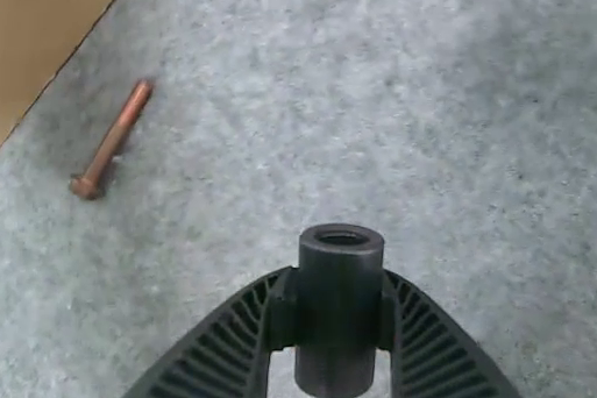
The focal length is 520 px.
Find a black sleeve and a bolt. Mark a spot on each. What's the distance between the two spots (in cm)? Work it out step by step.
Black sleeve: pixel (339, 315), depth ≈ 11.9 cm
Bolt: pixel (109, 141), depth ≈ 30.0 cm
Offset in the image plane ≈ 15.2 cm
Depth offset = 30.0 − 11.9 = 18.1 cm
Total distance = √(offset in the image plane² + depth offset²) = √(15.2² + 18.1²) = 23.6 cm
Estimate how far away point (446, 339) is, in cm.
10.3
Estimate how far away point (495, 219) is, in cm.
25.7
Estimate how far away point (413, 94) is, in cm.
27.0
